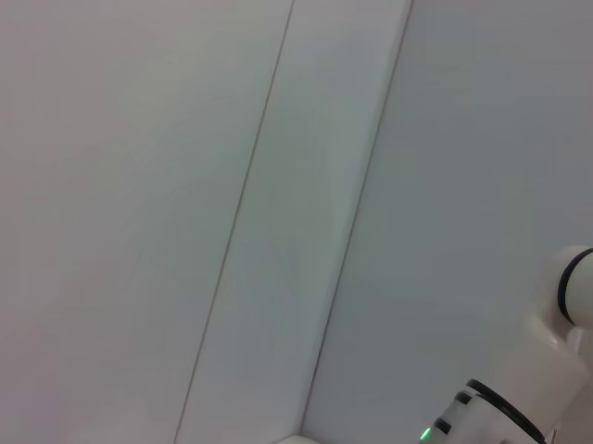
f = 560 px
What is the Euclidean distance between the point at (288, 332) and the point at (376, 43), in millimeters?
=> Around 488 mm.
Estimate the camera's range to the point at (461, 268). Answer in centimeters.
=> About 92.2 cm from the camera.
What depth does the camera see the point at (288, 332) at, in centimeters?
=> Approximately 87.6 cm.
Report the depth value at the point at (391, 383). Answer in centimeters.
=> The point at (391, 383) sits about 95.0 cm away.
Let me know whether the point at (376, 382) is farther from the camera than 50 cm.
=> Yes
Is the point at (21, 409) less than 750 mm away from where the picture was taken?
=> Yes
